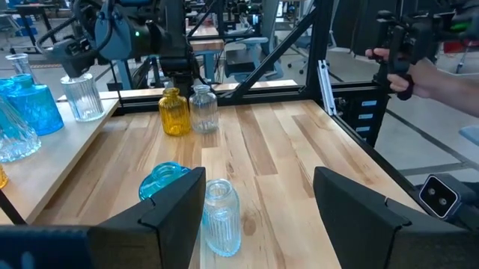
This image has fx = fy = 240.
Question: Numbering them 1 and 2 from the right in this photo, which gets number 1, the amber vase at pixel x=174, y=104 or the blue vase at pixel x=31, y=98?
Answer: the amber vase

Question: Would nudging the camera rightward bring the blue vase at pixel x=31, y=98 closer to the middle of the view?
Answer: no

